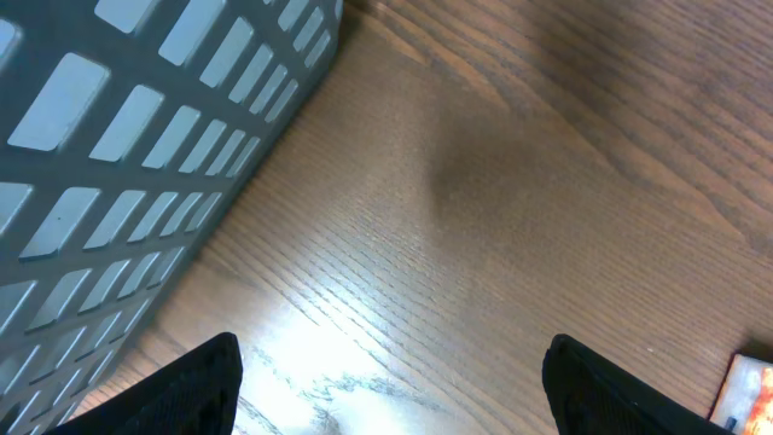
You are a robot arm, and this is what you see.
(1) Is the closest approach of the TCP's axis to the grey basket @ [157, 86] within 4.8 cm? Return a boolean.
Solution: False
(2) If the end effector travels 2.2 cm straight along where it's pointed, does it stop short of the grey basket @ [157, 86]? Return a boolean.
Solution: True
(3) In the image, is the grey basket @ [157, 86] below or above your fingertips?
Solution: Above
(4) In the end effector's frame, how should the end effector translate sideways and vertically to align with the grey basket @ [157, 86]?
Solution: 7.0 cm to the left, 5.6 cm up
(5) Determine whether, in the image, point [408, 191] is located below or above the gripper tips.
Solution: Above
